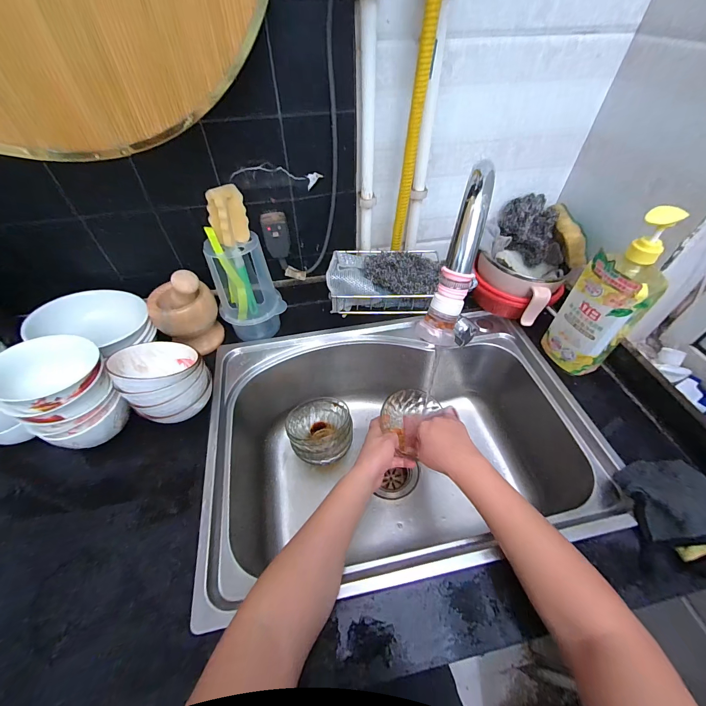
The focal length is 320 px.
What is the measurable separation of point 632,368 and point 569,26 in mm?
511

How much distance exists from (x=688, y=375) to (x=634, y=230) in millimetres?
264

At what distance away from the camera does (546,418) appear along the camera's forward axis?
58.9cm

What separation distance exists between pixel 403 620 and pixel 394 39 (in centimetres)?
69.5

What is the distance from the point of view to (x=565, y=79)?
1.628ft

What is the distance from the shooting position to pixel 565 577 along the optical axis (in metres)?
0.312

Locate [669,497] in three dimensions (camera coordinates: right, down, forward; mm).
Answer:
(393, 179, 403)

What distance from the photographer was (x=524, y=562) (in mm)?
338

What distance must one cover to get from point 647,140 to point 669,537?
540 millimetres

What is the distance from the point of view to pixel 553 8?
43.0cm

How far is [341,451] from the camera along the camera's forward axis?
61.7cm

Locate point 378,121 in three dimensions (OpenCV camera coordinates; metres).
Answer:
(0.038, -0.346, 0.484)

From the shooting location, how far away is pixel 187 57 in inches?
12.76

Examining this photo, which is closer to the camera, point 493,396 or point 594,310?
point 594,310

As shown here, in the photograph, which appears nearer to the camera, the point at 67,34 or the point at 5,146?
the point at 67,34

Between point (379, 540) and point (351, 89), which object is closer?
point (351, 89)

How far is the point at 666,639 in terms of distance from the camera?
1.814ft

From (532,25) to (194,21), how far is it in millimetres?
433

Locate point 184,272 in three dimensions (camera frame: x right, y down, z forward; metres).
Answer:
(-0.258, -0.124, 0.499)

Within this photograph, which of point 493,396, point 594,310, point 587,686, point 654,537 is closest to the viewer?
point 587,686

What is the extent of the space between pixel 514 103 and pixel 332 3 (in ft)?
0.994

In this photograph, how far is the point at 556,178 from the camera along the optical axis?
0.617 metres

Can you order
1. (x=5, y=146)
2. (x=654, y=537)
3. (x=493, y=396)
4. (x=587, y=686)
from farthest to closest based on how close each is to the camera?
(x=493, y=396)
(x=654, y=537)
(x=5, y=146)
(x=587, y=686)
